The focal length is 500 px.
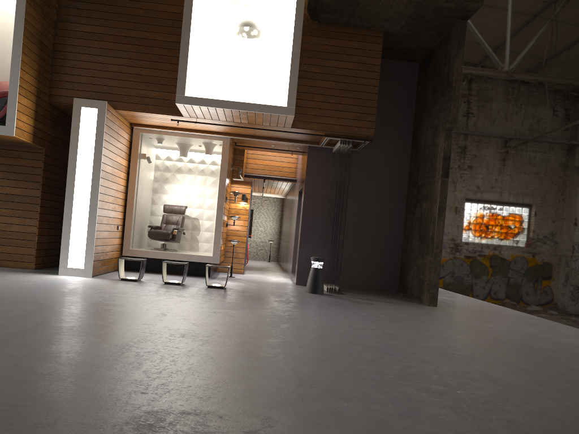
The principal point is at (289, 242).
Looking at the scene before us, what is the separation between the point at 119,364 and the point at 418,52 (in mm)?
9203

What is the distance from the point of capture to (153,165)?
12008 millimetres

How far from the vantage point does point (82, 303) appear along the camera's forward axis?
599cm

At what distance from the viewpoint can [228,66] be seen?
10.1 metres

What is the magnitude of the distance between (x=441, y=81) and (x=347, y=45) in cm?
189

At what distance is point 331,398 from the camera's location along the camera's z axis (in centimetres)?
320

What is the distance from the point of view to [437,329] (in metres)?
6.41

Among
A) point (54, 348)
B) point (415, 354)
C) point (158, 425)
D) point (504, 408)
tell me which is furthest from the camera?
point (415, 354)

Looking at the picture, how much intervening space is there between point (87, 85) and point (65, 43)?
853mm

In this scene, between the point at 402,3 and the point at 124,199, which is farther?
the point at 124,199

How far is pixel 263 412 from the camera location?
2.84 metres

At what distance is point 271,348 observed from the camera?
4.48m

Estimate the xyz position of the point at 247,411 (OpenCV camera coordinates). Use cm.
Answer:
(-23, 96, 283)

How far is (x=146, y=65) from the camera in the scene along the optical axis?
363 inches

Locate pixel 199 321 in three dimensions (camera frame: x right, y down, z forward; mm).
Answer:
(-983, 871, 5461)

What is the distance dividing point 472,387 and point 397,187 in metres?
7.62

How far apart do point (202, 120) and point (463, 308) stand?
19.6 ft

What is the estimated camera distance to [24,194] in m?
9.11

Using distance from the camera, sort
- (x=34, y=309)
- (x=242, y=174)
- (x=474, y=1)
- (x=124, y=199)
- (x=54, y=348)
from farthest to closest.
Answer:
(x=242, y=174) → (x=124, y=199) → (x=474, y=1) → (x=34, y=309) → (x=54, y=348)

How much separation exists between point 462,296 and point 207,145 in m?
6.83

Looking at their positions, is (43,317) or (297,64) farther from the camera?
(297,64)

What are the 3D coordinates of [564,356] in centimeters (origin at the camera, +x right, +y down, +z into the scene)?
(293, 123, 534)

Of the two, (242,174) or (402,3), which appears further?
(242,174)
